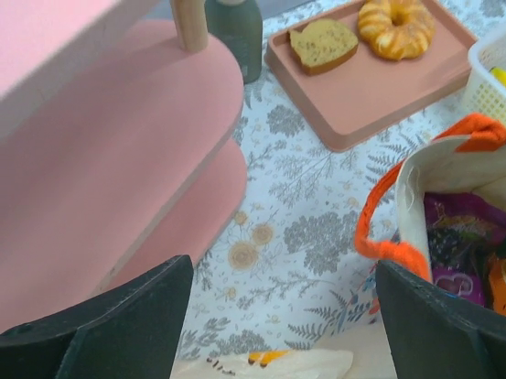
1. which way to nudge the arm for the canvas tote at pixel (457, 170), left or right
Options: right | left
right
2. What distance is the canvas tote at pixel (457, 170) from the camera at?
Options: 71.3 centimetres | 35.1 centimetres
35.1 centimetres
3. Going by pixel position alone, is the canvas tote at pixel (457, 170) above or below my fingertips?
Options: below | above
above
